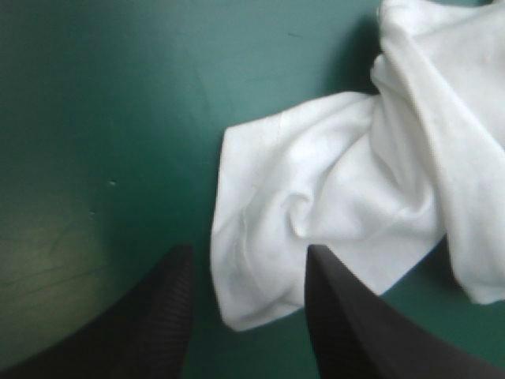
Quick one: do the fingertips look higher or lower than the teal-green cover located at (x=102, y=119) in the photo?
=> lower
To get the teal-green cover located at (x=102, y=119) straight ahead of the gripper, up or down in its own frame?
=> up
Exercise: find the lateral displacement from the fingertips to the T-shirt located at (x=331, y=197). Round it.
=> right 3 cm
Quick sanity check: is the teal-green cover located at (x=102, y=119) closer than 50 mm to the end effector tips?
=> no
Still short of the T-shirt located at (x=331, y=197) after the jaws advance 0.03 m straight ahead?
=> no
